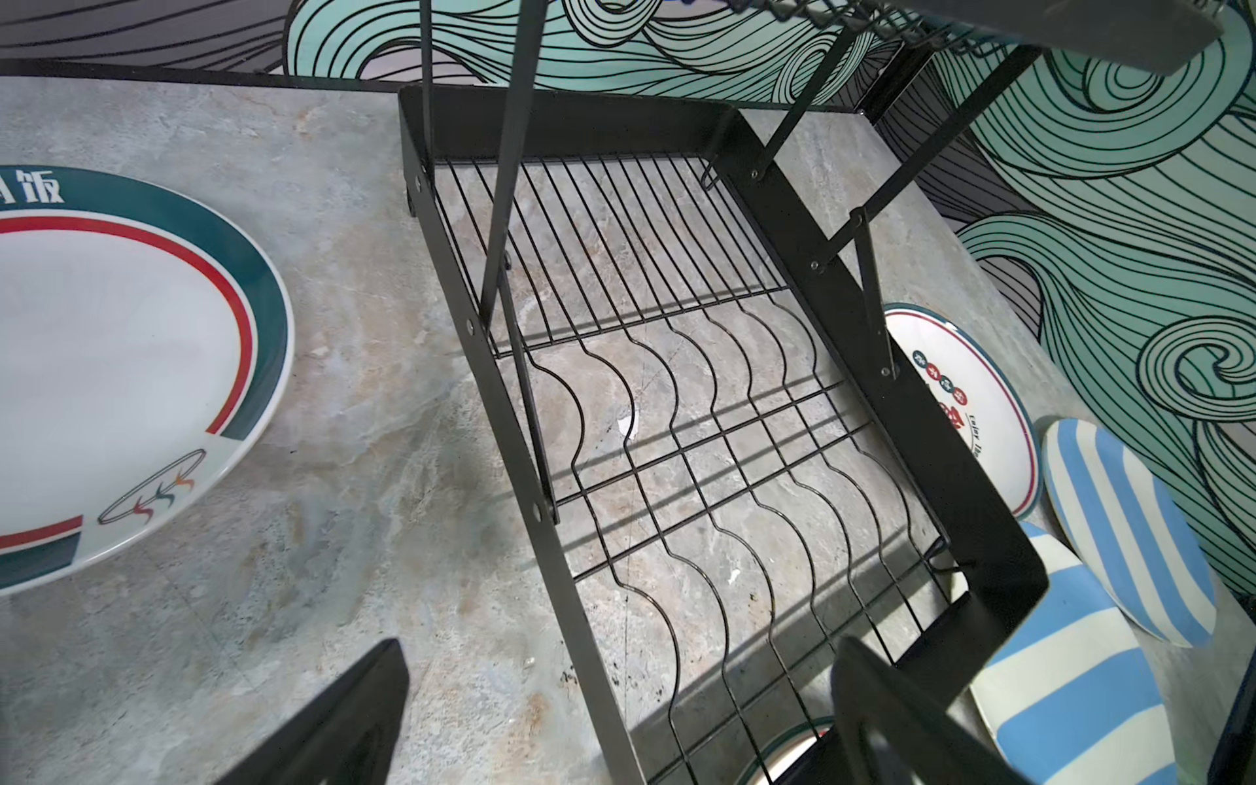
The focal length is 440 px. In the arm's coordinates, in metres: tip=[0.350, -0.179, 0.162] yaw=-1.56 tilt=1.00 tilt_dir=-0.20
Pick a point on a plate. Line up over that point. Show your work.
Plate: at (146, 312)
Spot straight below the gripper: (530, 654)
Gap right in the picture ≈ -0.208 m
Gap up in the picture ≈ 0.143 m
Picture right, in the arm's axes = (cos(yaw), sin(yaw)) = (cos(-1.56), sin(-1.56)) = (0.011, -1.000)
Picture up, in the arm's axes = (-sin(yaw), cos(yaw)) = (1.000, 0.011)
Move = gap right * picture right + gap up * picture up = -0.208 * (0.011, -1.000) + 0.143 * (1.000, 0.011) = (0.141, 0.210) m
Goal = tip + move = (0.350, -0.179) + (0.141, 0.210) = (0.491, 0.031) m
Length of the move = sqrt(0.141^2 + 0.210^2) = 0.253 m
Lined up before moving (within 0.02 m)? 0.253 >= 0.02, so no
